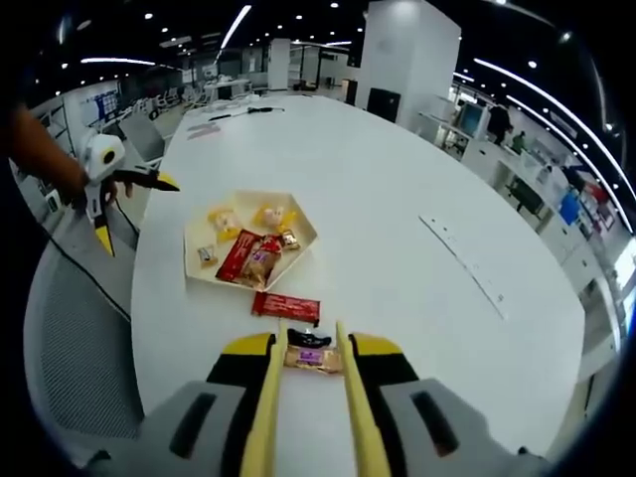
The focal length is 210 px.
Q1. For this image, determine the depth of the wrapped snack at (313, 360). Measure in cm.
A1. Its depth is about 19.9cm.

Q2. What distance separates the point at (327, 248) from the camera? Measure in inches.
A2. That's 13.2in.

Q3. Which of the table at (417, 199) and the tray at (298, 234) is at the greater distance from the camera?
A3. The table, I'd say.

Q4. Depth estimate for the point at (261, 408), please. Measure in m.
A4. Estimated at 0.050m.

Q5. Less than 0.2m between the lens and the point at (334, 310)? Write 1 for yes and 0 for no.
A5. 0

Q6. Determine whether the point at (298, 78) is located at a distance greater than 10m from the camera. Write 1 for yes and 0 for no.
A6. 0

